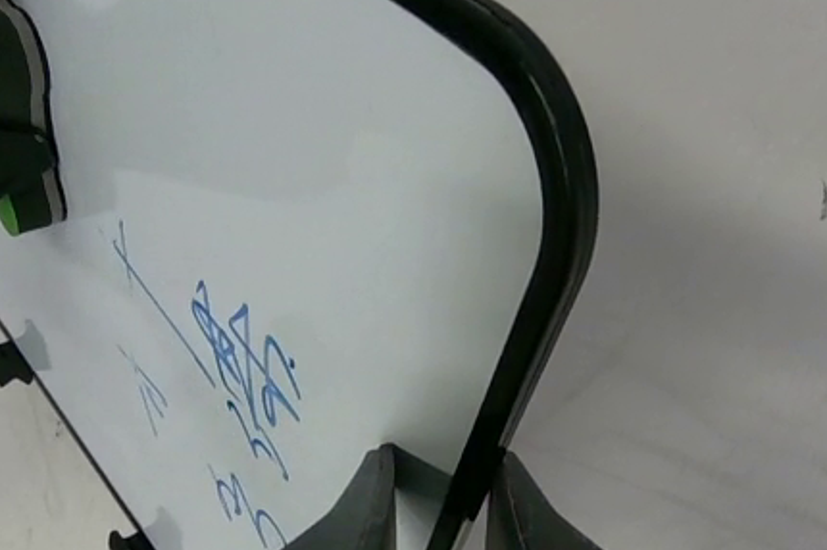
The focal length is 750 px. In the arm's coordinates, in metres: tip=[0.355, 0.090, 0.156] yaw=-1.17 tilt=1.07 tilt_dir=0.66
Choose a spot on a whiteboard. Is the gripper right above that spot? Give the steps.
Whiteboard: pixel (320, 222)
Spot straight below the gripper: (445, 470)
Error right in the image ≈ -0.021 m
Error up in the image ≈ 0.050 m
Image right, in the arm's axes = (cos(yaw), sin(yaw)) = (cos(-1.17), sin(-1.17)) = (0.390, -0.921)
Image up, in the arm's axes = (-sin(yaw), cos(yaw)) = (0.921, 0.390)
Move = error right × image right + error up × image up = -0.021 × (0.390, -0.921) + 0.050 × (0.921, 0.390) = (0.038, 0.039) m
Target = tip + move = (0.355, 0.090) + (0.038, 0.039) = (0.393, 0.129) m
Distance to move = √(0.038² + 0.039²) = 0.054 m
Lined up (within 0.02 m)? 0.054 ≥ 0.02, so no
